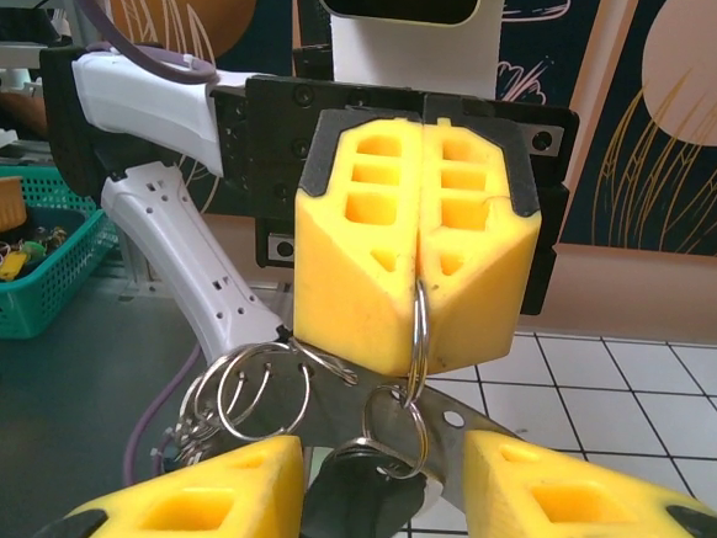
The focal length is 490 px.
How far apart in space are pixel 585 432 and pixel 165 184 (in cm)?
52.2

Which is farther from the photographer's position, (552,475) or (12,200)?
(12,200)

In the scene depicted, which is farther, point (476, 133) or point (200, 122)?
point (200, 122)

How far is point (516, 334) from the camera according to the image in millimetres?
700

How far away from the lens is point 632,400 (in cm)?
60.0

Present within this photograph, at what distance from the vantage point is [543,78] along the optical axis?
0.59 metres

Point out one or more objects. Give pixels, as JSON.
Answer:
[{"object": "dark keys", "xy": [349, 507]}]

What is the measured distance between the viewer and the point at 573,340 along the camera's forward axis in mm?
696

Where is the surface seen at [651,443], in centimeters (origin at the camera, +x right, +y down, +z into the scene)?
(33.7, 20.2, 54.3)

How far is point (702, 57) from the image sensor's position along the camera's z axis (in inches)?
22.61

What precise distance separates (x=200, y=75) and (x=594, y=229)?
60.0 cm

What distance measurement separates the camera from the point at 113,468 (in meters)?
0.48

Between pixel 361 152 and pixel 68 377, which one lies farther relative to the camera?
pixel 68 377

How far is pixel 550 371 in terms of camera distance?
63.7 cm

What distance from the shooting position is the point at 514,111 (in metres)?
0.15

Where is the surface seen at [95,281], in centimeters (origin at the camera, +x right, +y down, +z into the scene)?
(-39.8, 1.9, 74.3)

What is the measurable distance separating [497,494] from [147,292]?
0.74m

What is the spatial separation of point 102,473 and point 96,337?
0.22 m
